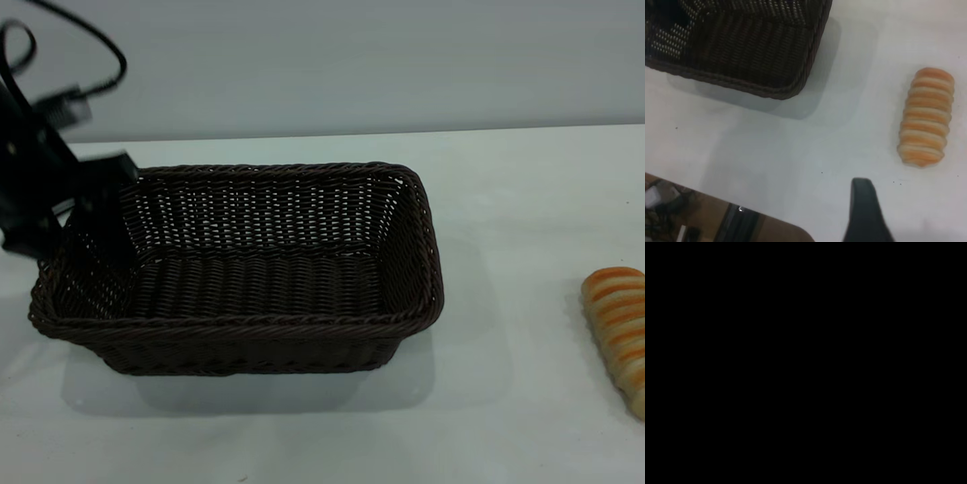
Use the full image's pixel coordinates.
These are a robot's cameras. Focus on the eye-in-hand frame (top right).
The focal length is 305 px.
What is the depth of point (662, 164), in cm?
54.3
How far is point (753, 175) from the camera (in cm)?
50.0
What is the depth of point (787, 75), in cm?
53.8
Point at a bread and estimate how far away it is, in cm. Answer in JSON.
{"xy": [926, 123], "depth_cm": 42.6}
